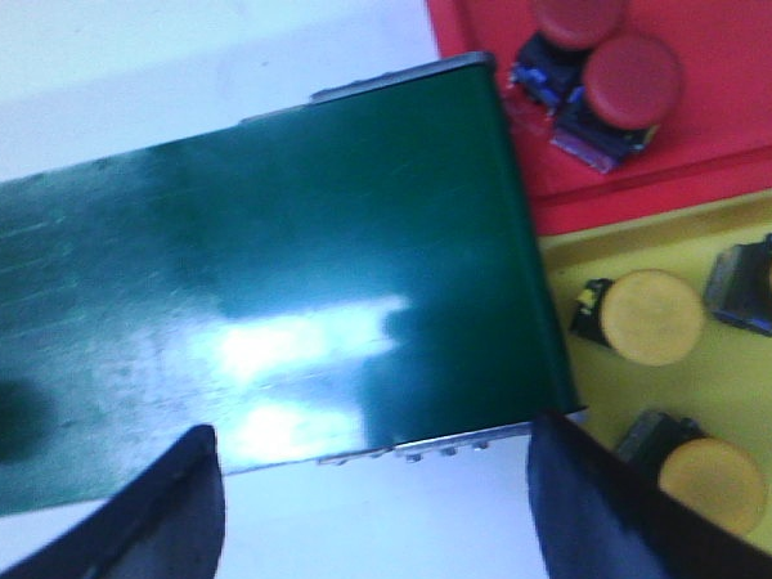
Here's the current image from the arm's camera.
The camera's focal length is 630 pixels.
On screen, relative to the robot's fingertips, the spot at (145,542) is lower.
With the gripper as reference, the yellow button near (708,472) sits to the right.
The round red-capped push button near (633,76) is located 20.4 cm from the end effector's fingertips.
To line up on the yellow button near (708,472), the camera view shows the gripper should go down.
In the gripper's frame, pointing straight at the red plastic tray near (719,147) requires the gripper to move up.
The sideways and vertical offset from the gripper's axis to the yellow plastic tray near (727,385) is 17.3 cm right and 8.2 cm down.
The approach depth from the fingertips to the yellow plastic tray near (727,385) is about 18.2 cm.
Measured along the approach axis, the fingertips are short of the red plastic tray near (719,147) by 22.7 cm.
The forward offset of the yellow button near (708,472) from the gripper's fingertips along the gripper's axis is 10.4 cm.
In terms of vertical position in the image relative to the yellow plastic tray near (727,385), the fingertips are further down.
